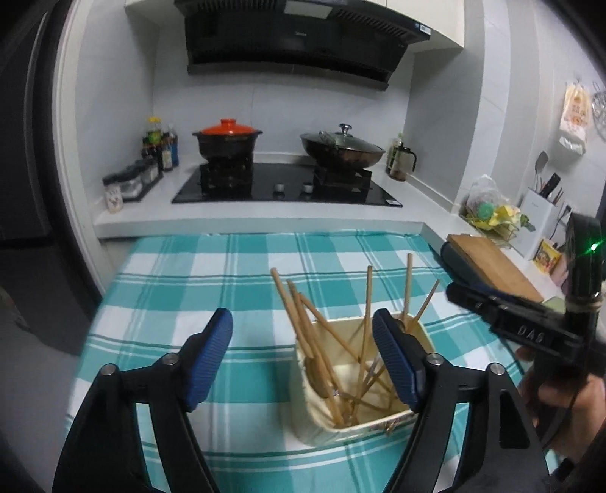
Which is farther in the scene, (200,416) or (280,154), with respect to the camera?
(280,154)

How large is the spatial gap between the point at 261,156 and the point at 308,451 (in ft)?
3.536

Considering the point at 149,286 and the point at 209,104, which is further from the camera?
the point at 209,104

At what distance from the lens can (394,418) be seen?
0.534 ft

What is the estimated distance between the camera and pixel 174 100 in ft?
2.561

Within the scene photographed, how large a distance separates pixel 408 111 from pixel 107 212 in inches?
54.37

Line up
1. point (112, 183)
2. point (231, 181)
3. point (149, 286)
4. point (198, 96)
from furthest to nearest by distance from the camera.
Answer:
point (198, 96)
point (231, 181)
point (112, 183)
point (149, 286)

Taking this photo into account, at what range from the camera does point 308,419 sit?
0.175 meters

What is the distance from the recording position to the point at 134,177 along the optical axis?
1.893ft

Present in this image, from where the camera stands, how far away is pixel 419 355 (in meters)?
0.082

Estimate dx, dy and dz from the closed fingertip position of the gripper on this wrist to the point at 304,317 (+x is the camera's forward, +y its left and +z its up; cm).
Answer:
(10.3, -0.4, -3.3)

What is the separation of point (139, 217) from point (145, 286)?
231 millimetres

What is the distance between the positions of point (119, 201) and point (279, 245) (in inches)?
19.98

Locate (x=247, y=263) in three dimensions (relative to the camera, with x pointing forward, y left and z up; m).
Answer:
(0.513, 0.118, -0.026)

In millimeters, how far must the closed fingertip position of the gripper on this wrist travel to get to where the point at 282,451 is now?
235

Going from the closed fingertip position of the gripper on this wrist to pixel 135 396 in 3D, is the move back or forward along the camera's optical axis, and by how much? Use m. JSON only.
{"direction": "back", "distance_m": 0.070}

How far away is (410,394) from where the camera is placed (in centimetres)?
6.8

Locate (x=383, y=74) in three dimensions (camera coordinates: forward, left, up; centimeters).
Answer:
(77.8, -36.8, 79.3)

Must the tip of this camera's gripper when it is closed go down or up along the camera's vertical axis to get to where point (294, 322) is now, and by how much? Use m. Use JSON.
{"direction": "down", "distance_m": 0.037}

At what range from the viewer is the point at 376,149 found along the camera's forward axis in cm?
75.1

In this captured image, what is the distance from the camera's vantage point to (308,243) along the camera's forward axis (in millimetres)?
599

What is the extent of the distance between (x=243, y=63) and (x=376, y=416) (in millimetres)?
1130

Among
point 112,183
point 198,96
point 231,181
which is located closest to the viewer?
point 112,183

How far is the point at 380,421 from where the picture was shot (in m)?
0.160

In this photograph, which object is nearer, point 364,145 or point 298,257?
point 298,257

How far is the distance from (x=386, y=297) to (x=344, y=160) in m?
0.479

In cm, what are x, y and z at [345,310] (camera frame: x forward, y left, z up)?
(43.3, -8.5, -11.2)
